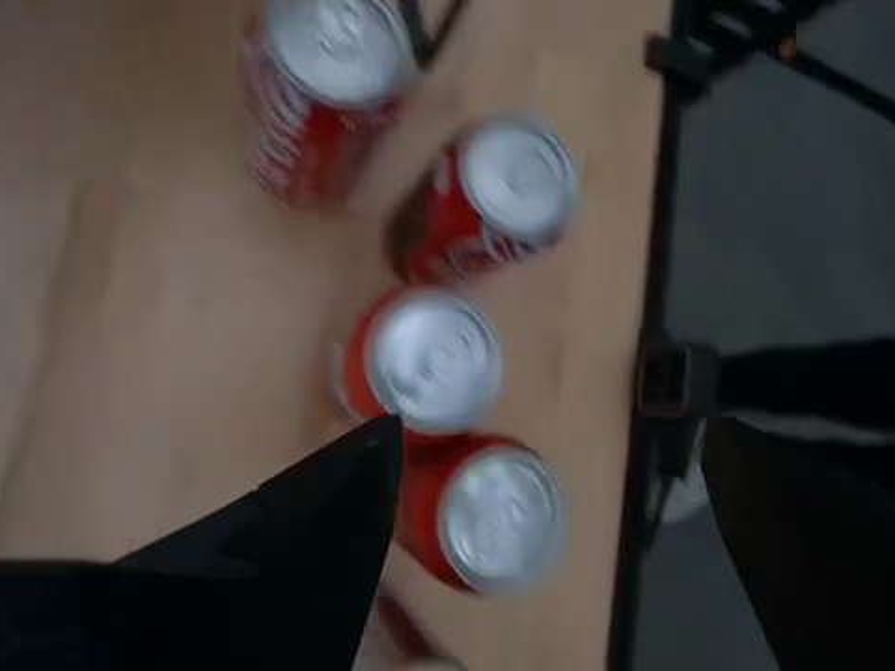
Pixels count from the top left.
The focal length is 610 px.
Query: In pixel coordinates with the origin at the top-left and y increasing downward, which has the smaller y value: the red can at (x=330, y=62) or the slim can at (x=416, y=362)?
Result: the red can
Query: If y counts upward from the bottom of the image, does min(y of the slim can at (x=416, y=362), y of the red can at (x=330, y=62)) equal the y of the slim can at (x=416, y=362)?
Result: yes
